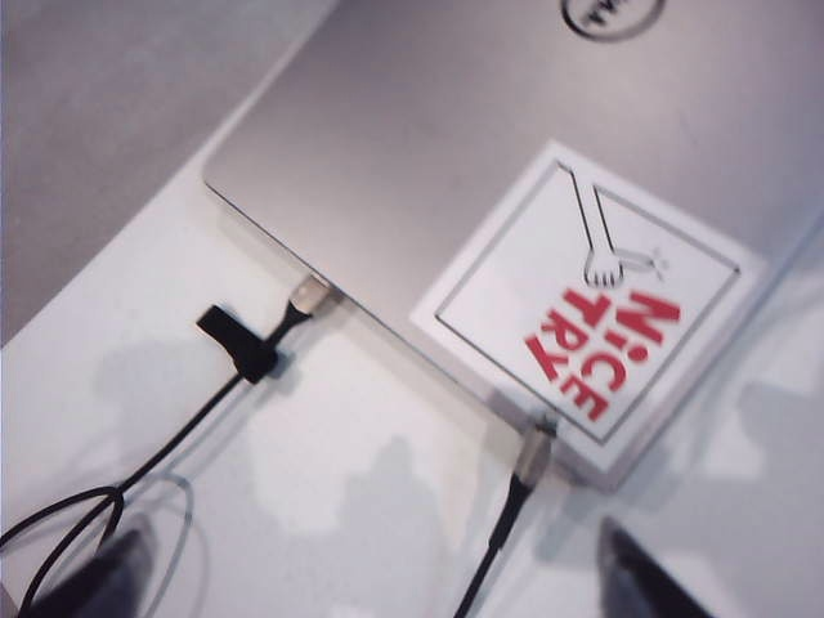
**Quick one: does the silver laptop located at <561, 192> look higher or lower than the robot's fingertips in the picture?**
higher

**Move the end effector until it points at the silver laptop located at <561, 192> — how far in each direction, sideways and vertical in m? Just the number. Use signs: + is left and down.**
(-0.061, -0.010)

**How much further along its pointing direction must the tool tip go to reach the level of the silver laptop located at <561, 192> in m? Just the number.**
0.154

